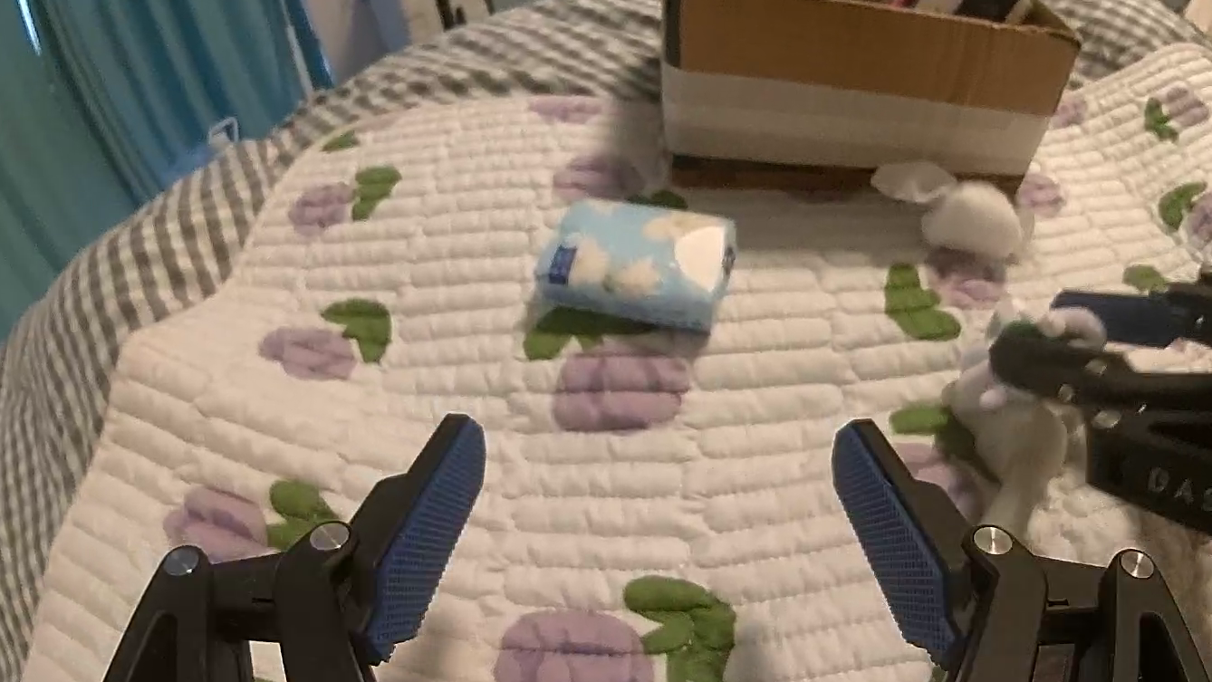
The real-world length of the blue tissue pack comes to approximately 0.075 meters.
